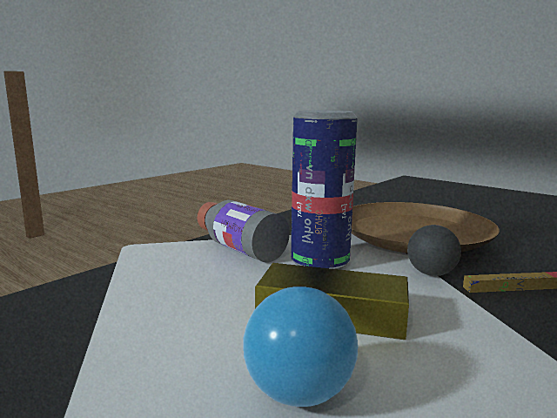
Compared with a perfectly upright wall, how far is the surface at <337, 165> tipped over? 0 degrees
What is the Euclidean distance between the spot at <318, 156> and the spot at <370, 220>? 8 in
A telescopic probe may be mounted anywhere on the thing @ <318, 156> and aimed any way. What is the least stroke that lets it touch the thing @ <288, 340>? 5 in
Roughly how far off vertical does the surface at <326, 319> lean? 52 degrees
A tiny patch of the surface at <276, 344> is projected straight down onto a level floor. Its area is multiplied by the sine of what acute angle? 27 degrees
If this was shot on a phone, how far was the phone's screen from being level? 75 degrees
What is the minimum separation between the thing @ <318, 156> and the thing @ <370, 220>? 1 in
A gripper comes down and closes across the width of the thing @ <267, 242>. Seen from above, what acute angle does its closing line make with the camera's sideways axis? 42 degrees
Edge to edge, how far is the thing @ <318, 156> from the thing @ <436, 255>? 2 in
